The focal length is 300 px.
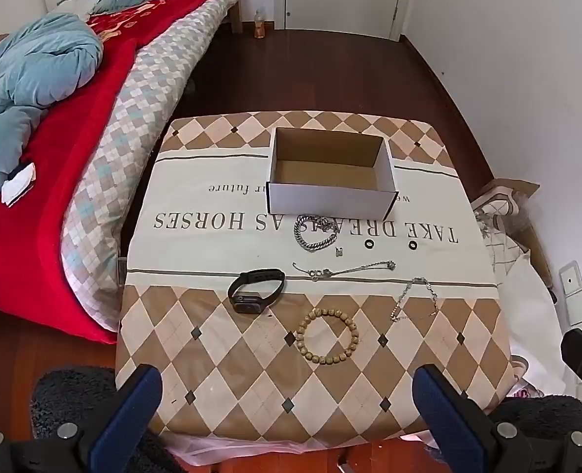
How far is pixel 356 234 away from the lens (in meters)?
0.444

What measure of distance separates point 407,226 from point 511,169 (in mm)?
882

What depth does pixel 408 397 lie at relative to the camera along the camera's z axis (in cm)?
32.2

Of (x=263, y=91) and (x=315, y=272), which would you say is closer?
(x=315, y=272)

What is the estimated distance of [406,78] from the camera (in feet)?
5.149

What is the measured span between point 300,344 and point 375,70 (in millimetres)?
1752

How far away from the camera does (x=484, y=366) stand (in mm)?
340

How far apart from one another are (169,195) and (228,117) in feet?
0.708

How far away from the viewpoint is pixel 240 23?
179.2cm

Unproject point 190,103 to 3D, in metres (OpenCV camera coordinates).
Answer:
(-0.490, -0.673, 1.343)

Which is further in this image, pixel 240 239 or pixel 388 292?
pixel 240 239

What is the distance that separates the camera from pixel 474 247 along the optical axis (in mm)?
441

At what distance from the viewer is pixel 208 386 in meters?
0.324

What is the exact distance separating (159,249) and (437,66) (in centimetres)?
183.4

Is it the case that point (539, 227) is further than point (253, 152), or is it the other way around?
point (539, 227)

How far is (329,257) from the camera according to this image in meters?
0.421

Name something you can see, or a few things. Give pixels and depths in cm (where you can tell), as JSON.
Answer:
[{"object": "thin silver chain", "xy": [326, 272]}, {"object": "chunky silver chain", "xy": [316, 234]}, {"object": "black smartwatch", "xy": [256, 288], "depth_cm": 39.3}, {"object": "cloth-covered table", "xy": [235, 376], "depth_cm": 33.2}, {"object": "open cardboard box", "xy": [330, 191], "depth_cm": 40.2}, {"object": "wooden bead bracelet", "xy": [330, 336]}]

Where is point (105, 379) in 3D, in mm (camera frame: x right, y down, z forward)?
(-246, 180, 309)
